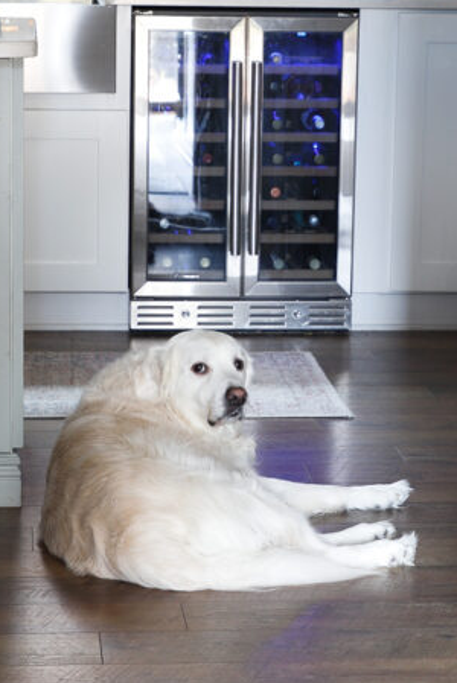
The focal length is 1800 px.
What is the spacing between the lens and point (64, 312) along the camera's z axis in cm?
584

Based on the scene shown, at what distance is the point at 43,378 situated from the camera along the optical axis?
5.16m

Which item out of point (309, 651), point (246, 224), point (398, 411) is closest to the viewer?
point (309, 651)

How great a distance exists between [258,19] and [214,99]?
0.29 m

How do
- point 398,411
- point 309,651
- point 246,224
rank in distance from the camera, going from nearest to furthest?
point 309,651 < point 398,411 < point 246,224

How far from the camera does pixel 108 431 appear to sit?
3686 millimetres

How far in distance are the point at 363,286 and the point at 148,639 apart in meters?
2.80

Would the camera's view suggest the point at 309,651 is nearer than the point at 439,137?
Yes

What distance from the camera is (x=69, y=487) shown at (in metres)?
3.61

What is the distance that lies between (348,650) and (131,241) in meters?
2.75

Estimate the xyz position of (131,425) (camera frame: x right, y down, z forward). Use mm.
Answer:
(-201, 174, 3740)

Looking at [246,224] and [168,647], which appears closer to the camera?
[168,647]

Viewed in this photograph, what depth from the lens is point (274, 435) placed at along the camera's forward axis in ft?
15.2

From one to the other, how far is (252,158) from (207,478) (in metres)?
2.36

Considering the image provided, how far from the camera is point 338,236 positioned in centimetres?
587

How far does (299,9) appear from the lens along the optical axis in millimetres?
5711

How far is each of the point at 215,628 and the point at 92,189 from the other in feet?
8.58

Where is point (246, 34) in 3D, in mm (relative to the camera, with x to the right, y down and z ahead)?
(56, -978, 5713)

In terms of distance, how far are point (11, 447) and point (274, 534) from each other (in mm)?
741

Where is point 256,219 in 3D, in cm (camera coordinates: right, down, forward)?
(9, -39, 583)

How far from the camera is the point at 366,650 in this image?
325 centimetres

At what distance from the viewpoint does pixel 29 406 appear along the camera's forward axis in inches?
189

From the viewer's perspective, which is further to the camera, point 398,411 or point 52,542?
point 398,411
